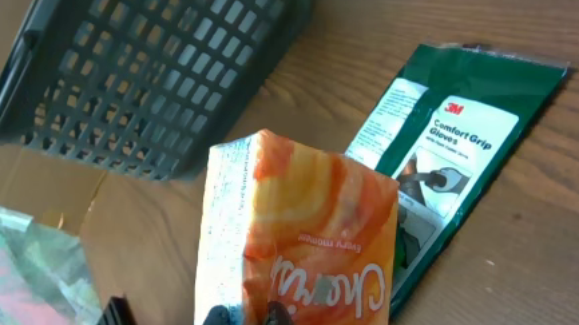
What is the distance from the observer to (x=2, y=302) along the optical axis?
36.31 inches

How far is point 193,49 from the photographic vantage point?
0.516 metres

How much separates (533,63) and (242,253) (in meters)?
0.315

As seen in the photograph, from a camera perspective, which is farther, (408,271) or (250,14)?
(250,14)

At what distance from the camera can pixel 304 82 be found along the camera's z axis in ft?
1.763

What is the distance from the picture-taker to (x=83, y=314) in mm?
1046

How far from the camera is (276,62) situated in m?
0.586

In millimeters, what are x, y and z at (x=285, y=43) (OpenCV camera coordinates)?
(-7, -155, 578)

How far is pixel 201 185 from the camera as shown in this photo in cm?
62.4

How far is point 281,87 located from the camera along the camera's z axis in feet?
1.857

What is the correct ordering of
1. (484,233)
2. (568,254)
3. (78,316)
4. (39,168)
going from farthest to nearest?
(78,316) > (39,168) > (484,233) > (568,254)

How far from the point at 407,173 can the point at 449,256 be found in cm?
7.2

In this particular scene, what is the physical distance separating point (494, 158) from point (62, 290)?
3.341ft

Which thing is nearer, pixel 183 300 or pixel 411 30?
pixel 411 30

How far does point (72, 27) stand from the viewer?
42.9cm

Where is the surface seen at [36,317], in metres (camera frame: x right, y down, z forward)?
(-0.616, 0.379, 0.977)

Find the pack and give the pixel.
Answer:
[306,267]

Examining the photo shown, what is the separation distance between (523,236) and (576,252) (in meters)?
0.031
